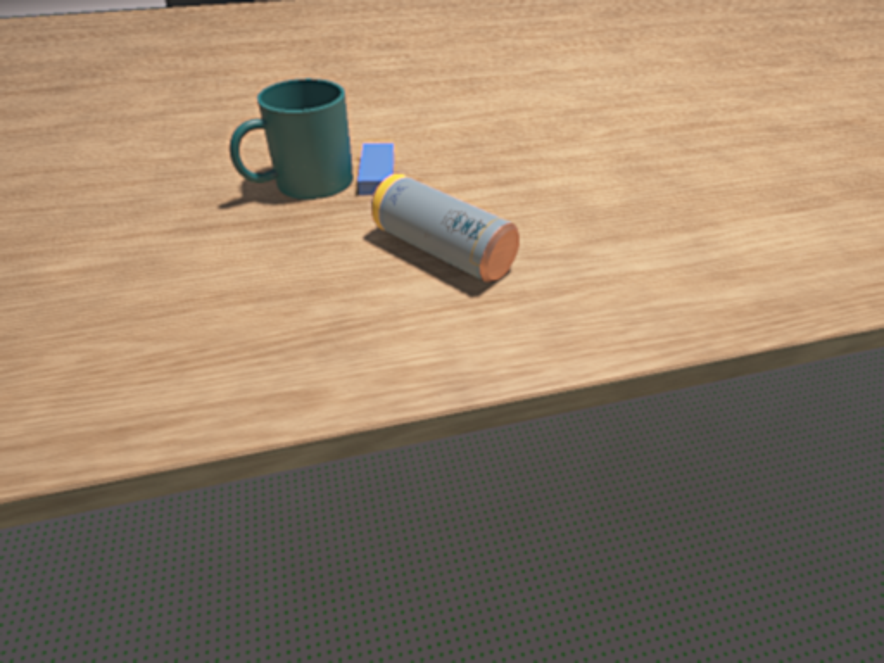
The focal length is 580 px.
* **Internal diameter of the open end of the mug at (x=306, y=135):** 0.077 meters
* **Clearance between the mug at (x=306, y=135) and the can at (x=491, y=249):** 0.079 meters
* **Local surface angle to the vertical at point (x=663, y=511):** 90°
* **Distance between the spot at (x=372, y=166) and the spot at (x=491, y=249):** 0.217 meters
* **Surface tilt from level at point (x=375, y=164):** 0°
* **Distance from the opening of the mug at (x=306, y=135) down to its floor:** 0.084 meters
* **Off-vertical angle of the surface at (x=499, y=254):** 1°
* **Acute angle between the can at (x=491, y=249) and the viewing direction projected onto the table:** 50°
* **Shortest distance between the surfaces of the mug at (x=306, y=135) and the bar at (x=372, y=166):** 0.008 meters
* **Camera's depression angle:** 44°
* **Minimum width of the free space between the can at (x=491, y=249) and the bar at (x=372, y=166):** 0.041 meters
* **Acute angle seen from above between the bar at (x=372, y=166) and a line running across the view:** 88°
